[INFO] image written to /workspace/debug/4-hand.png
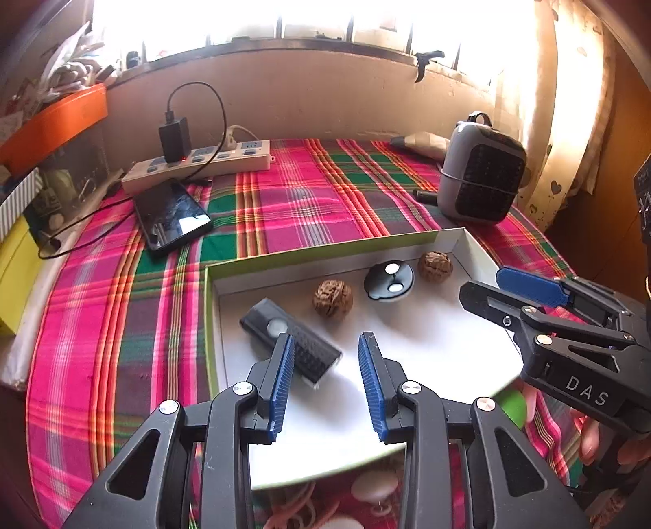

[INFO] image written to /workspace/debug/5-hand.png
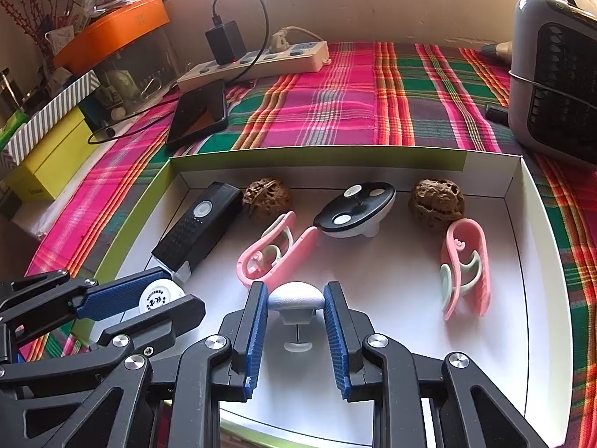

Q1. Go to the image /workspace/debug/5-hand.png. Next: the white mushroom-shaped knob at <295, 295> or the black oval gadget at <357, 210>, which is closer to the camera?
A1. white mushroom-shaped knob

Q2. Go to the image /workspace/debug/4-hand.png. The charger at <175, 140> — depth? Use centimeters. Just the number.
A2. 29.1

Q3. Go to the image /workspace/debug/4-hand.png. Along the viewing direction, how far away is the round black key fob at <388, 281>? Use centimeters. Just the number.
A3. 19.4

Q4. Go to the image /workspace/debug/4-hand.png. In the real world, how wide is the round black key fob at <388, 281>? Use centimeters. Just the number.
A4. 4.2

